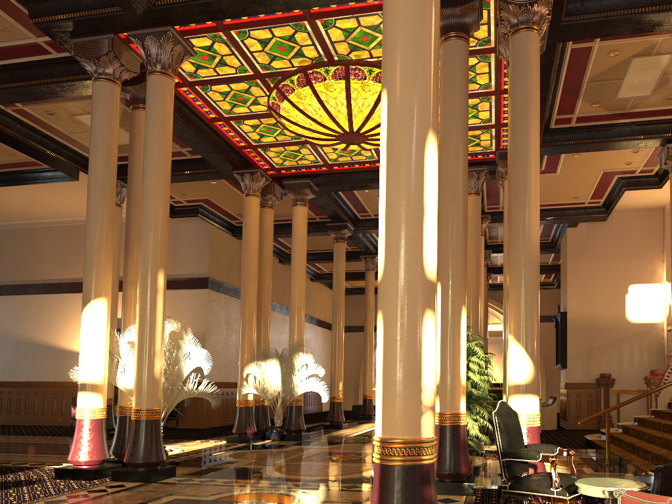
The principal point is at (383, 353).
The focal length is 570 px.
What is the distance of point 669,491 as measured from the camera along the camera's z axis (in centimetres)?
424

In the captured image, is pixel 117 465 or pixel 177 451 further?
pixel 177 451

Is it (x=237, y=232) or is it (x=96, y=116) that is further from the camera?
(x=237, y=232)

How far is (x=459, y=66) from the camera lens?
22.2ft

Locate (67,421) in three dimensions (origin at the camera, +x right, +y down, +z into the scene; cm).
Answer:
(-936, 203, 1708)

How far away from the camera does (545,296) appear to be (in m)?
27.7

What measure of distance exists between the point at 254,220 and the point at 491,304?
57.6 ft

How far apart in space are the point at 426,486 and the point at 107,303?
614 cm

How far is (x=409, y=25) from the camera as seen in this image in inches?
130

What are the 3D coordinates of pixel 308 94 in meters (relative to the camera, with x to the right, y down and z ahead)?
(-1.23, -4.16, 9.16)

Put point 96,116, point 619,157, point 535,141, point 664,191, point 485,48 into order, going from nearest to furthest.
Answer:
point 535,141, point 96,116, point 485,48, point 619,157, point 664,191

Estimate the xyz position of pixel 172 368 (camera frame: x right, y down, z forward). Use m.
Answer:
(-2.94, 0.21, 8.05)

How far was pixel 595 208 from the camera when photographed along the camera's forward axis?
1572 cm

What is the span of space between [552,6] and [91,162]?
20.5 feet

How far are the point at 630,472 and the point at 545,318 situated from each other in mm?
20495

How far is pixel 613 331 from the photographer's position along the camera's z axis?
16396mm

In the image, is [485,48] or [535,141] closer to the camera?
[535,141]

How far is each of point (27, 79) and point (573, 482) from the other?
32.6 ft

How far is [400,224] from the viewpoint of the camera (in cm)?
324

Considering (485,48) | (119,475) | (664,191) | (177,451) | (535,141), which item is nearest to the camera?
(535,141)

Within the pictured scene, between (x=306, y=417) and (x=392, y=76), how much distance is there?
19.8 m

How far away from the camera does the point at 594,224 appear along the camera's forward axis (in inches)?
656

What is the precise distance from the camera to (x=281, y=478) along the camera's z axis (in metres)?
7.47
